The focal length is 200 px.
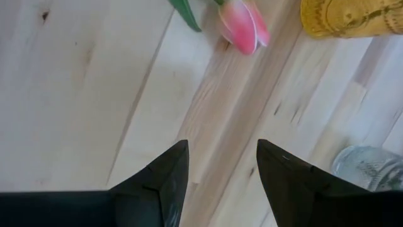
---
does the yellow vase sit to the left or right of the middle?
Right.
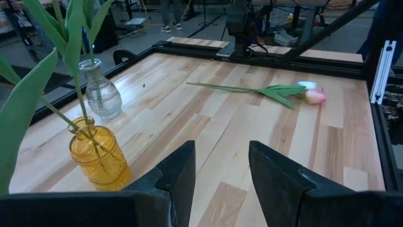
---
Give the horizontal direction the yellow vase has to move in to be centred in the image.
Right.
